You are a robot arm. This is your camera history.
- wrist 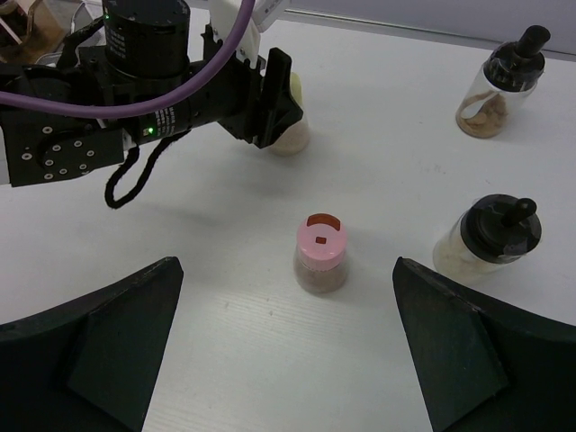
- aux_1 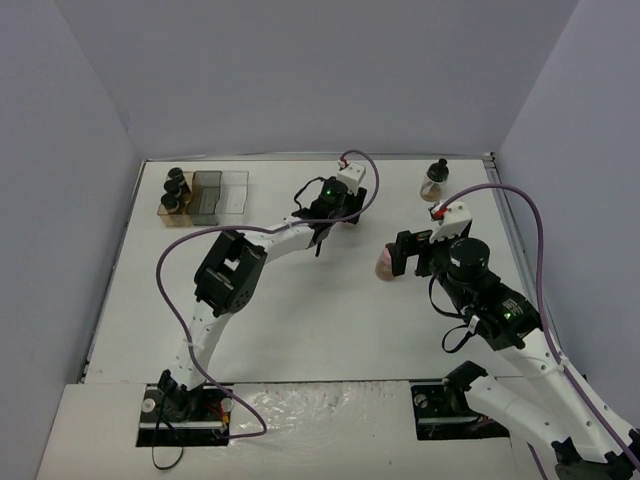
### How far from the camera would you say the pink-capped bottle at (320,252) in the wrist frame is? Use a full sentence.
The distance between the camera and the pink-capped bottle at (320,252) in the wrist frame comes out to 31.8 centimetres.

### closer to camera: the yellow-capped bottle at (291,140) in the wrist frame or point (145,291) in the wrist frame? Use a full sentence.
For the yellow-capped bottle at (291,140) in the wrist frame versus point (145,291) in the wrist frame, closer to the camera is point (145,291) in the wrist frame.

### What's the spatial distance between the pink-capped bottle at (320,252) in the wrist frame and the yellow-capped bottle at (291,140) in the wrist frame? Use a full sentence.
Measured in 3D, the distance from the pink-capped bottle at (320,252) in the wrist frame to the yellow-capped bottle at (291,140) in the wrist frame is 18.5 centimetres.

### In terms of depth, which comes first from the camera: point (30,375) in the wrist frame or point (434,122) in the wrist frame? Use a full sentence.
From the camera's viewpoint, the closer of point (30,375) in the wrist frame and point (434,122) in the wrist frame is point (30,375) in the wrist frame.

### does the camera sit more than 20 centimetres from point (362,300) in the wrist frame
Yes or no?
Yes.

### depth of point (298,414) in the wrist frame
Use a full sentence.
Along the camera's viewing axis, point (298,414) in the wrist frame is 35.8 centimetres out.

